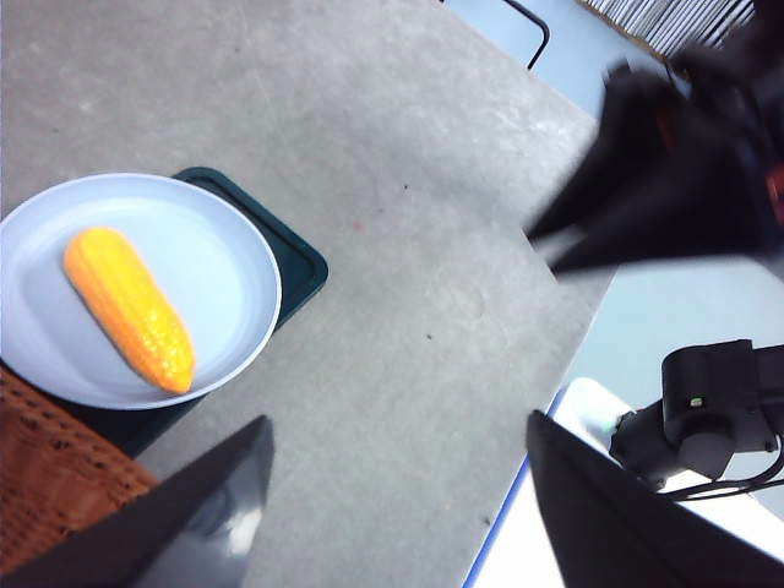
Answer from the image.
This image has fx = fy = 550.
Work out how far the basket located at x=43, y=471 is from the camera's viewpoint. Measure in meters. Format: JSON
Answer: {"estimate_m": 0.312}
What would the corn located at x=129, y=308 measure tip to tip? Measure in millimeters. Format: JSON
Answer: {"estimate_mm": 144}
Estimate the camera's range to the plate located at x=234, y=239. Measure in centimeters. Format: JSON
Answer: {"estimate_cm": 48.7}
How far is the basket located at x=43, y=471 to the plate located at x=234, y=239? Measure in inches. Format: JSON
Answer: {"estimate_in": 9.2}
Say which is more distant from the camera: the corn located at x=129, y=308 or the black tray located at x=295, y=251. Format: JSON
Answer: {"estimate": "black tray"}
